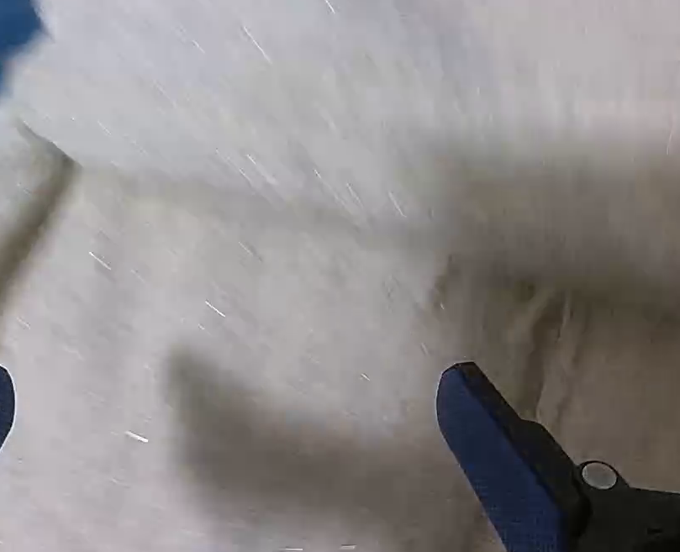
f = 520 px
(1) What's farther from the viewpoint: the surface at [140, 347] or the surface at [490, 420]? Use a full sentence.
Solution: Depth comparison of the surface at [140, 347] and the surface at [490, 420]: the farther is the surface at [140, 347].
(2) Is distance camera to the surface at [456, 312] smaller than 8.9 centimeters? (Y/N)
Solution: N
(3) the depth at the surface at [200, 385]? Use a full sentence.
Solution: Looking through the camera, the surface at [200, 385] is about 13.7 centimeters away.
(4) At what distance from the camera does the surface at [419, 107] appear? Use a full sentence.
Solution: Measured from the camera, the surface at [419, 107] is 13.8 centimeters away.
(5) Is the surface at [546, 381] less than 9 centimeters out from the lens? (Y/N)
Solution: N
